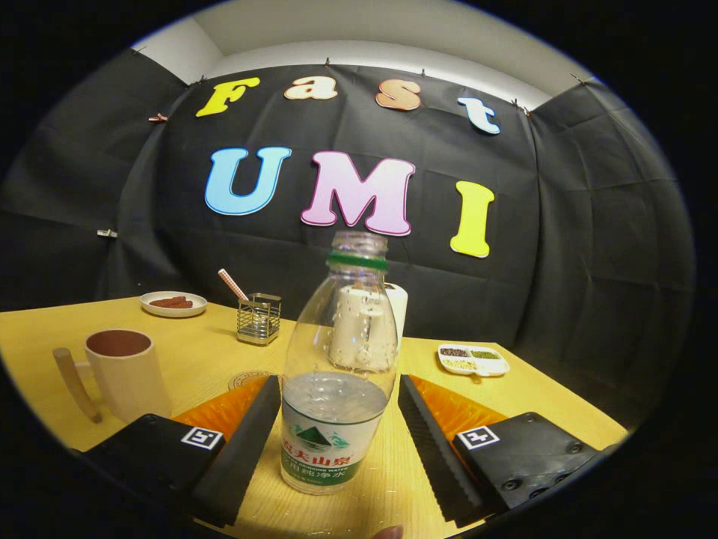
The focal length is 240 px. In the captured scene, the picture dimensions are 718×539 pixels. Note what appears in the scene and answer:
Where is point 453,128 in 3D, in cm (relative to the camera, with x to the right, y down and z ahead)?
(37.6, -62.9, 75.1)

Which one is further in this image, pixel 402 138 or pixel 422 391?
pixel 402 138

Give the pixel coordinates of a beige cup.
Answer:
(124,373)

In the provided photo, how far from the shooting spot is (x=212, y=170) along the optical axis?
731 millimetres

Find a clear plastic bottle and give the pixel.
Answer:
[337,373]

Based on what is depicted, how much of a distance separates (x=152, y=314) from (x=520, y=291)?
3.733ft

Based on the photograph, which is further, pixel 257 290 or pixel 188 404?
pixel 257 290

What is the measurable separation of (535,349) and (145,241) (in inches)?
63.80

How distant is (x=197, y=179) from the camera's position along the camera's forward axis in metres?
0.733

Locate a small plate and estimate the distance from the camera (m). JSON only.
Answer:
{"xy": [173, 303], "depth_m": 0.524}

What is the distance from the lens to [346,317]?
0.374 feet

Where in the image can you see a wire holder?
(259, 318)

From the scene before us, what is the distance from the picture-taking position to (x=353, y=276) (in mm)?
120

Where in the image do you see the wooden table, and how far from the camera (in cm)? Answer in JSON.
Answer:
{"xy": [203, 351], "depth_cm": 32.7}

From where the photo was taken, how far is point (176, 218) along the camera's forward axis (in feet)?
2.406

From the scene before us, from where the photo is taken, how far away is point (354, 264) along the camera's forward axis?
0.391ft

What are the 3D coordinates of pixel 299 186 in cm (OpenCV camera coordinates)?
(-18.6, -30.5, 72.7)

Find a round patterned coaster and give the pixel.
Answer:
(246, 380)

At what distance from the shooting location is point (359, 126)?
2.426ft

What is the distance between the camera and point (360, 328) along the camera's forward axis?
0.371ft

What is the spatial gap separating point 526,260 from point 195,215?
122.5 cm

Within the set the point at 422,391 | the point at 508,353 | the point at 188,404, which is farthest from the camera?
the point at 508,353

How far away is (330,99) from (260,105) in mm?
297
